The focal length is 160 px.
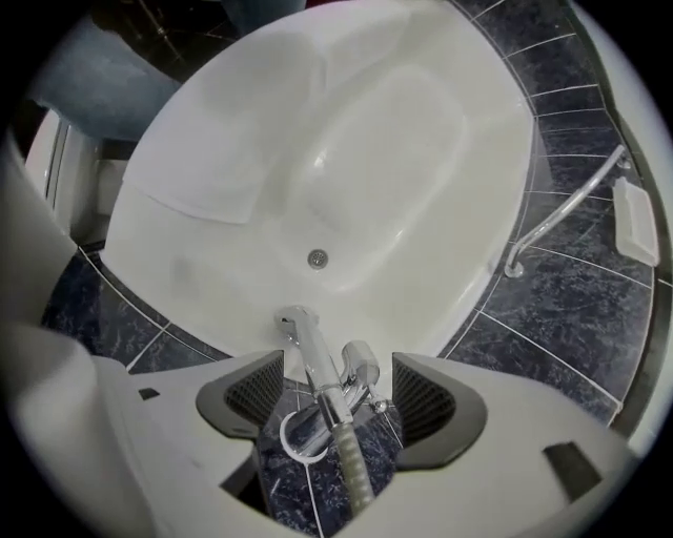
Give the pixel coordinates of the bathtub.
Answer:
[369, 137]

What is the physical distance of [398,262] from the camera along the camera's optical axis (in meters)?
0.322

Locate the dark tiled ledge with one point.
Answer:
(284, 494)

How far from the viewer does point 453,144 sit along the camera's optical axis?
0.843ft

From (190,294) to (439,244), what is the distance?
1.549 feet

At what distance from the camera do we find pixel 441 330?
34.4cm

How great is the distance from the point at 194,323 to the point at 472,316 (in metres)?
0.595

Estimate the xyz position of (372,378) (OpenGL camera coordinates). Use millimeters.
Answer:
(39, -119, -158)

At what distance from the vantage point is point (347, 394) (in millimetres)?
155

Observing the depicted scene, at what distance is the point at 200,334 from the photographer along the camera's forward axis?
191mm

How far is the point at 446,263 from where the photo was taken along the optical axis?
1.034 feet

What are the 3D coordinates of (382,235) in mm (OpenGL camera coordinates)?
(91, 77, -316)

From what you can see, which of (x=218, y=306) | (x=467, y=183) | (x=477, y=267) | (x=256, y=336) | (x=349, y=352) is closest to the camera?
(x=349, y=352)

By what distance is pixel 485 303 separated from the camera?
32.4 centimetres

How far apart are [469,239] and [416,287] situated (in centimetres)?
18.2

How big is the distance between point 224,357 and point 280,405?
0.366ft

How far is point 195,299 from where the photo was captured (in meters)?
0.193

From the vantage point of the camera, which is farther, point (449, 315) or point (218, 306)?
point (449, 315)

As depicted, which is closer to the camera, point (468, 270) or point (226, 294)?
point (226, 294)
